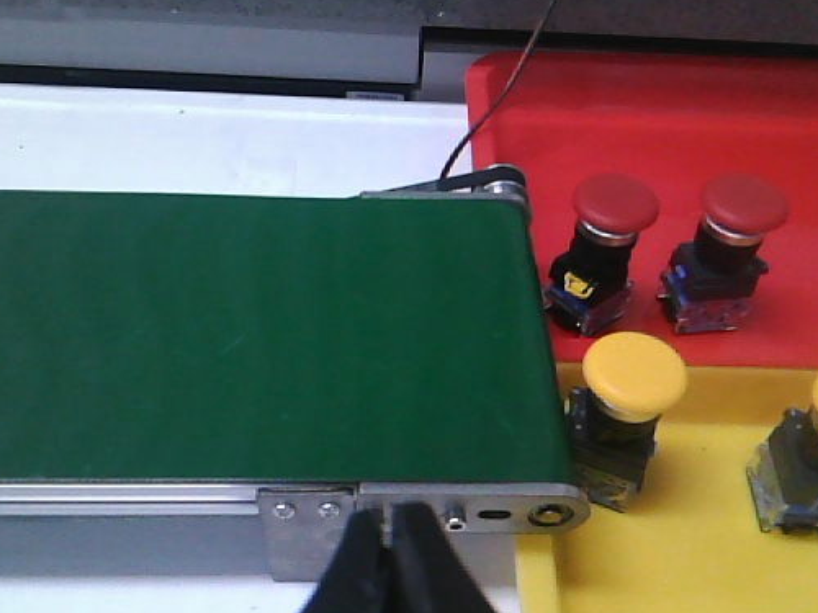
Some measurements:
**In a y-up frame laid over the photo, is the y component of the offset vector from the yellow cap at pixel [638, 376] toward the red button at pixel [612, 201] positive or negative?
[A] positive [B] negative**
A

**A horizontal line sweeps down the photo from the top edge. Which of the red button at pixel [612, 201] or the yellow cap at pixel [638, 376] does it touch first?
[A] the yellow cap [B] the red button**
B

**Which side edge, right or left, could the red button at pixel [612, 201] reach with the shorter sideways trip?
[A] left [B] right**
B

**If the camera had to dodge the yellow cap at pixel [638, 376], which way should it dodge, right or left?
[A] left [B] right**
A

